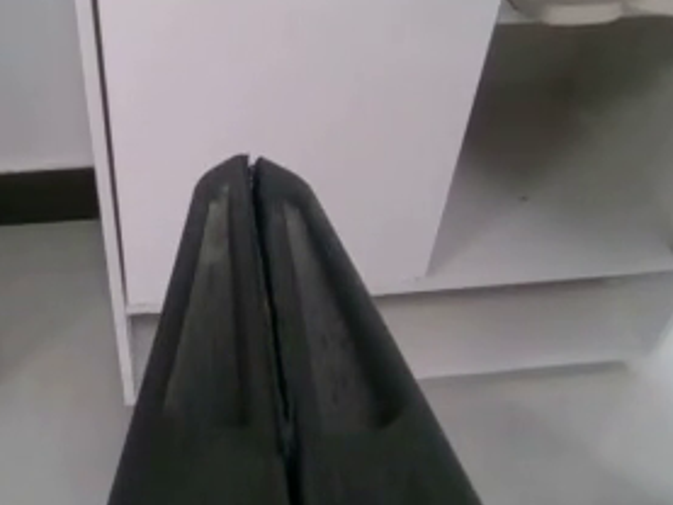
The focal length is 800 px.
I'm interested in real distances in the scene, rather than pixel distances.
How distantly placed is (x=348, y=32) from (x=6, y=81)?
1.326 feet

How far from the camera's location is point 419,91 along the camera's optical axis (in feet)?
1.677

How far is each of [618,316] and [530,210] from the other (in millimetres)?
118

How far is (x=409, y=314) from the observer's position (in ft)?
2.235

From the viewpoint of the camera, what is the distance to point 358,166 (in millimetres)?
545

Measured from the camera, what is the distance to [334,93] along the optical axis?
19.60 inches

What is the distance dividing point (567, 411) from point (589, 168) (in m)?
0.216

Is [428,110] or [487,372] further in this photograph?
[487,372]

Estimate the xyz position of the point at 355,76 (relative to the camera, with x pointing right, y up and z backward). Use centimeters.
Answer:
(1.0, 10.8, -49.3)

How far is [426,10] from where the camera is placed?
472 mm

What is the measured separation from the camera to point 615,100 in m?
0.777

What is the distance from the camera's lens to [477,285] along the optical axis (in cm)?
65.7

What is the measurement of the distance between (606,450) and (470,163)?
0.270 meters

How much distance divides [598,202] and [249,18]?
1.318 feet

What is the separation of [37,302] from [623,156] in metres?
0.561

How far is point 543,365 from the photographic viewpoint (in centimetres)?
75.3

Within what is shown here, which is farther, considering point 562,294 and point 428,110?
point 562,294

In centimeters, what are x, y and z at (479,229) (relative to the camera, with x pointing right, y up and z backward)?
(11.5, 2.0, -69.5)

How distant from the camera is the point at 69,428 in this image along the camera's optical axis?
2.170 feet

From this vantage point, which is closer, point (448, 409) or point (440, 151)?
point (440, 151)

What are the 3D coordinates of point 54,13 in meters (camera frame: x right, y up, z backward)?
(-0.254, 0.217, -0.679)
